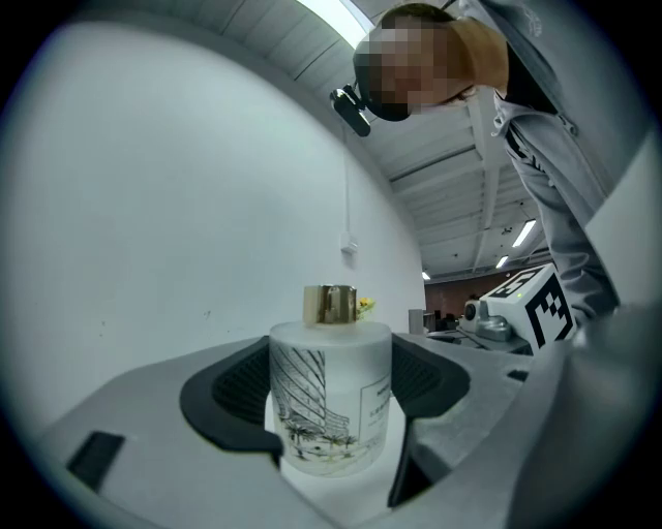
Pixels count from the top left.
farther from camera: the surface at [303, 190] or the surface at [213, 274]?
The surface at [303, 190].
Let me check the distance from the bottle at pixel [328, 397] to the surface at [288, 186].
63.0 cm.
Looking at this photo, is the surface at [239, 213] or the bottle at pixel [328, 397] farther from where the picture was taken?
The surface at [239, 213].
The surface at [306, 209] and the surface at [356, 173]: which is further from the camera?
The surface at [356, 173].
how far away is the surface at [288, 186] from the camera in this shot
54.9 cm.
